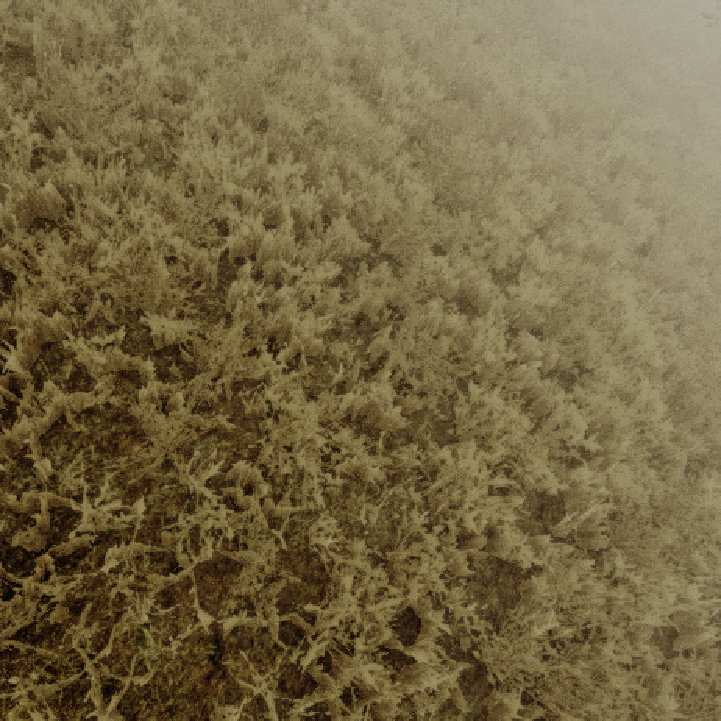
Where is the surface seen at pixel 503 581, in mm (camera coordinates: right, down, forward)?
(1064, 1650, 3772)

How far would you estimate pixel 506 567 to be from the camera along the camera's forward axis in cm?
384

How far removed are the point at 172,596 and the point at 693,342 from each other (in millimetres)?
5961

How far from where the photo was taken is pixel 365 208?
488 cm

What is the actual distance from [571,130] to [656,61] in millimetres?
5330

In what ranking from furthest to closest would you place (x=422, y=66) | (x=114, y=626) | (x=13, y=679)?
1. (x=422, y=66)
2. (x=114, y=626)
3. (x=13, y=679)

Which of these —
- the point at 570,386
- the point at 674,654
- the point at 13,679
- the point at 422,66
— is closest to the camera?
the point at 13,679

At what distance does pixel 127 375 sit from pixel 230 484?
1052 mm

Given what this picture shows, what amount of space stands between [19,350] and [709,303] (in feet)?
25.3

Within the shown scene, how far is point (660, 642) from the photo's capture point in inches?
158

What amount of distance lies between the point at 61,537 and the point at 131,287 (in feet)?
5.35

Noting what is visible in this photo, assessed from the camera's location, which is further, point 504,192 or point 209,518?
point 504,192

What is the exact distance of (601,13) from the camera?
10640mm

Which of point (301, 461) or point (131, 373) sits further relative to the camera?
point (131, 373)

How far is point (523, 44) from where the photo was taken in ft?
25.3

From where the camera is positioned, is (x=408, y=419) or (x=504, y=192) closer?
(x=408, y=419)

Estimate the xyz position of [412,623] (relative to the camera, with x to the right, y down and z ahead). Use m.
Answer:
(0.35, 1.76, 3.38)

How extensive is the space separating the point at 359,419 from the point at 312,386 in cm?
46

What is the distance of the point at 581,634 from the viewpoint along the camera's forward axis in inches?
150

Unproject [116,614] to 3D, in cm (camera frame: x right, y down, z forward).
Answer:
(-136, 141, 280)

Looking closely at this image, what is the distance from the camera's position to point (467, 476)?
11.6ft

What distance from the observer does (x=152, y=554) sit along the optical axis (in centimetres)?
300

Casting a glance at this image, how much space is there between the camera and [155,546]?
9.11ft
